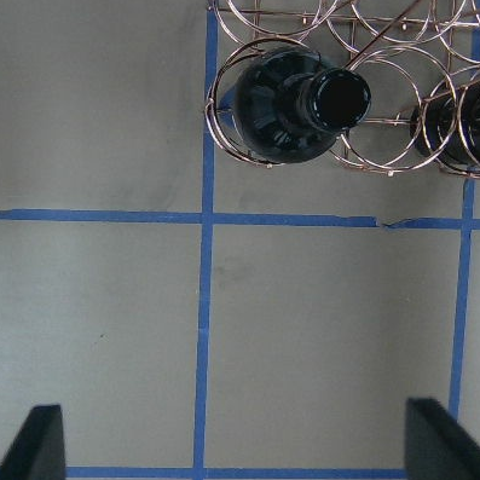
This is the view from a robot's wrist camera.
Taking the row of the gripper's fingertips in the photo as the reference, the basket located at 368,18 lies above it.
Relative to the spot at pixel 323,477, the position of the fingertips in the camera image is higher.
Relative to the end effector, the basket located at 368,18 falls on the right.
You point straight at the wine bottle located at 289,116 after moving 2 in right and 4 in up.
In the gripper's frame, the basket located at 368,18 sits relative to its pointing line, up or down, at 8 in up.
